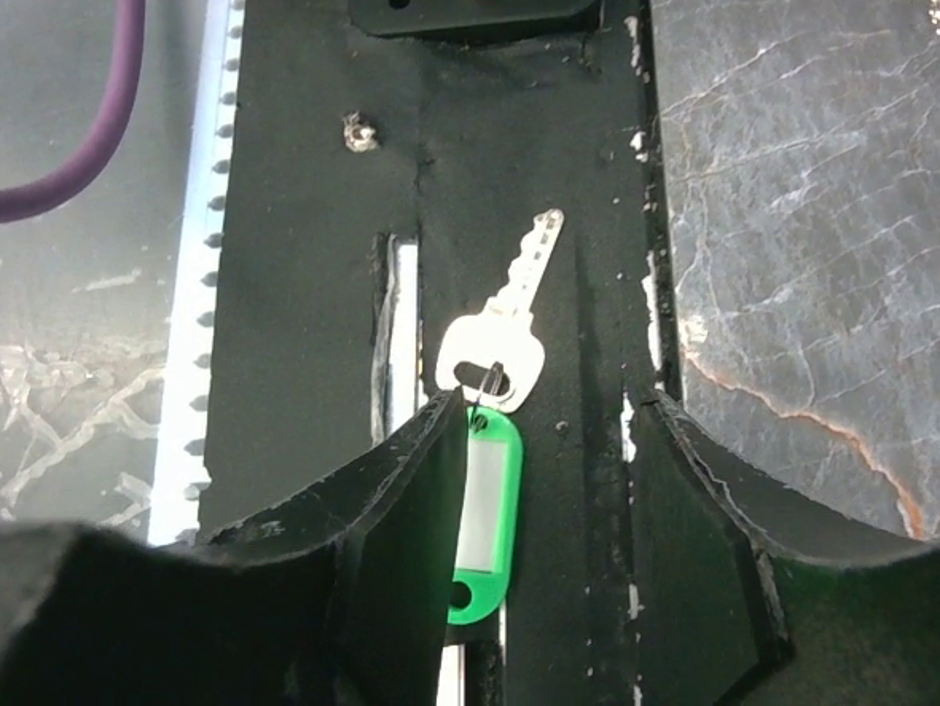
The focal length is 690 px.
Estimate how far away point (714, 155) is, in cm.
17.8
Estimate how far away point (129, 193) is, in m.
0.19
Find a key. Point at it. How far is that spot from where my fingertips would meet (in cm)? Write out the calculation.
Where the fingertips would meet: pixel (549, 403), depth ≈ 15.0 cm
Key: pixel (488, 338), depth ≈ 16.9 cm
Forward = object depth − fingertip depth = 16.9 − 15.0 = 1.9 cm
Right of the fingertips ≈ -1.5 cm
Down from the fingertips ≈ -1.4 cm
Straight-line distance = √(forward² + right² + down²) = √(1.9² + (-1.5)² + (-1.4)²) = 2.8 cm
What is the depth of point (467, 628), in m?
0.15
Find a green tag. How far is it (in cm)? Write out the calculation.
Position in the image: (483, 561)
Edges: (476, 621), (498, 412)
Apparent size = √((498 − 476)² + (621 − 412)²) = 210 px
True size ≈ 4.7 cm
Depth = focal length × true size ÷ apparent size = 690 × 4.7 ÷ 210 = 15.4 cm
